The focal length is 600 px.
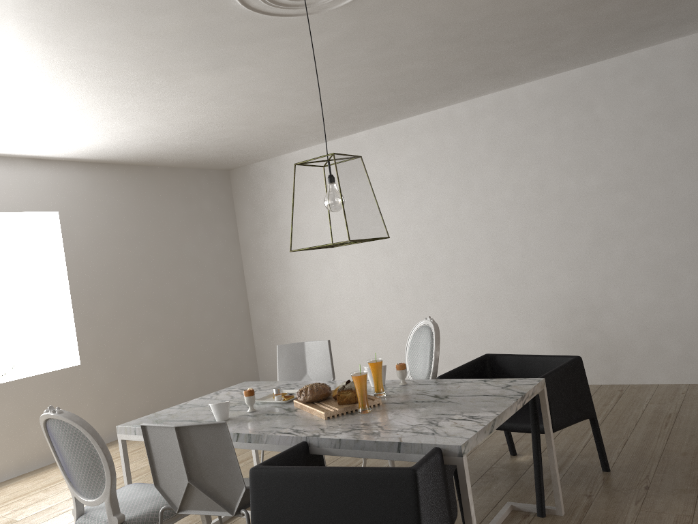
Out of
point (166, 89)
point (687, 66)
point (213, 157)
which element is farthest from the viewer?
point (213, 157)

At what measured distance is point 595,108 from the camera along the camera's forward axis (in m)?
4.45

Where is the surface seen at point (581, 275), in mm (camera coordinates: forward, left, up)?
(4598, -1765, -101)

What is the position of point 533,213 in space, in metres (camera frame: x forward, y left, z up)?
(4.76, -1.45, 0.38)

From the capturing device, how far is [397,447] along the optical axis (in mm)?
1986

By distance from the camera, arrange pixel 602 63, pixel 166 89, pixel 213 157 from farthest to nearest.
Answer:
pixel 213 157 > pixel 602 63 > pixel 166 89

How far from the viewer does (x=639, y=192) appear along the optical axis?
4.32 metres

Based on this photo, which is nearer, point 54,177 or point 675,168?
point 675,168

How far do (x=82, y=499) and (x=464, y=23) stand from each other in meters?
2.89

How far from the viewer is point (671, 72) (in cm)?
416

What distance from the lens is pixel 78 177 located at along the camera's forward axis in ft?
16.8

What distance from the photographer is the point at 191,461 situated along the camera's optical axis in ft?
6.59

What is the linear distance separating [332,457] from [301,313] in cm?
252

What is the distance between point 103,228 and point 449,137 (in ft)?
10.1

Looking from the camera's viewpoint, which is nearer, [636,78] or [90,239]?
[636,78]

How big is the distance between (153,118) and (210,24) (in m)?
1.55

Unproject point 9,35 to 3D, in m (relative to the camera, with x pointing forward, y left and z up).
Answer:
(2.61, 1.47, 0.98)

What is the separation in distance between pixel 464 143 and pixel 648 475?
118 inches

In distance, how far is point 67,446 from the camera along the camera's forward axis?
2.21 metres

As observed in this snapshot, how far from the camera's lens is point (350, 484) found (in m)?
1.76

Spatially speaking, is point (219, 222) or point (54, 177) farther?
point (219, 222)

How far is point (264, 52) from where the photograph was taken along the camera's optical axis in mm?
3261

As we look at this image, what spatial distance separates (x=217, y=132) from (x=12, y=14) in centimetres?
240
